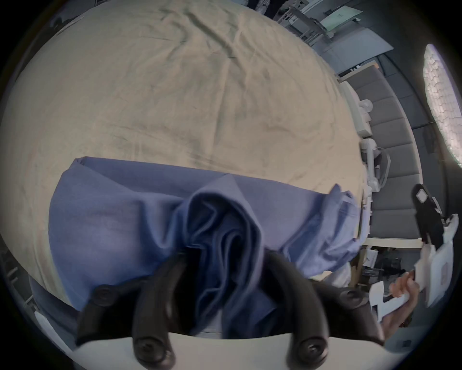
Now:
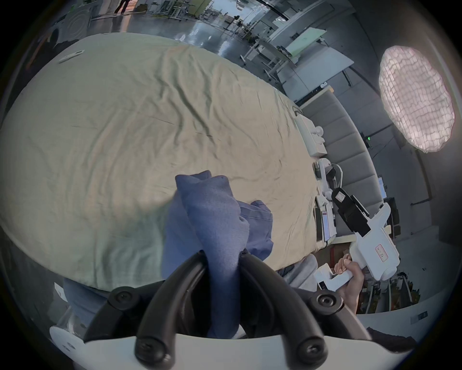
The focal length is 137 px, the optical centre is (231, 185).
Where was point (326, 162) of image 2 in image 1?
[373, 145]
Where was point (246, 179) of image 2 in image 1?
[294, 135]
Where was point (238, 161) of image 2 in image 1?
[281, 103]
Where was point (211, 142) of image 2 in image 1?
[235, 65]
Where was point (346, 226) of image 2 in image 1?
[381, 227]
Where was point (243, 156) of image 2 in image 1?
[289, 99]
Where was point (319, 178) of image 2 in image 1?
[364, 162]
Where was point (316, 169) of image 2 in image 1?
[362, 151]
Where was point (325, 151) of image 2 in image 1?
[370, 131]
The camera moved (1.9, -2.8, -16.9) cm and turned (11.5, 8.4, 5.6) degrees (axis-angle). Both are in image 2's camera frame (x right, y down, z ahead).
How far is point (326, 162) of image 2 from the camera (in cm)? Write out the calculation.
In image 1: (373, 145)
Lens distortion: too large to triangulate
Depth ≈ 68.8 cm
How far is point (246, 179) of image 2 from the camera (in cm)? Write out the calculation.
In image 1: (294, 135)
Lens distortion: too large to triangulate
Depth ≈ 38.4 cm
